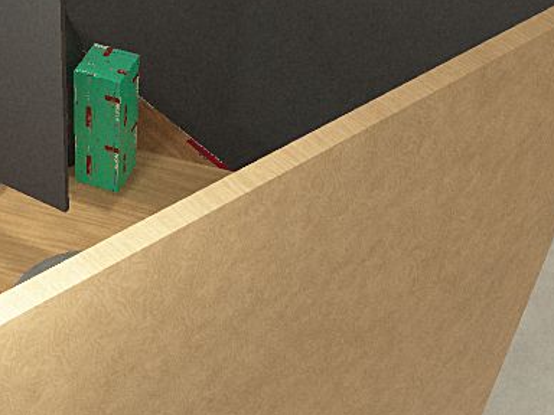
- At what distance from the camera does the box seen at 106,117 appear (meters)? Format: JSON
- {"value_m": 1.50}
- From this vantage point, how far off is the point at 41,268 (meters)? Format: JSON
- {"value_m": 1.43}
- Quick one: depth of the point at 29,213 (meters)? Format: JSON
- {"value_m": 1.53}
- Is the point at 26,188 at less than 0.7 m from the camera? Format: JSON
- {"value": false}
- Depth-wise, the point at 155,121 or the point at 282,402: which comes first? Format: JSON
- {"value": "point at 282,402"}
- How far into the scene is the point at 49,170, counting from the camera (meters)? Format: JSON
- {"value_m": 1.38}
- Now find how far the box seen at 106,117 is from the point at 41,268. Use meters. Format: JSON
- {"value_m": 0.22}
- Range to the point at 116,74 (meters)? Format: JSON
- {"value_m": 1.47}
